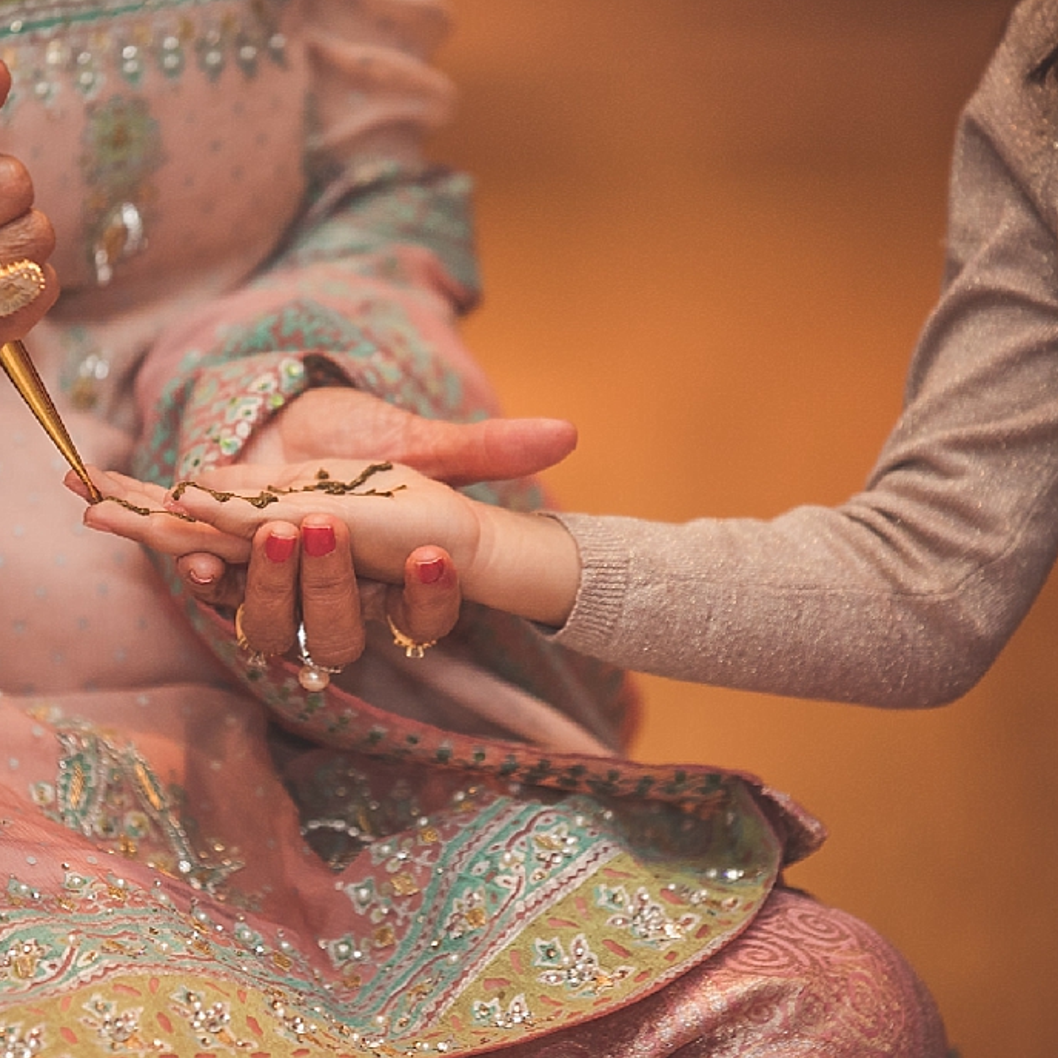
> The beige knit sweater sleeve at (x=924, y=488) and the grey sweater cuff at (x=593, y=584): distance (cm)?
They're about 10.5 centimeters apart.
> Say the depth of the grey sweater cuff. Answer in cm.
That's 68.0 centimeters.
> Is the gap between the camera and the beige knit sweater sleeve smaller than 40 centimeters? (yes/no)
no
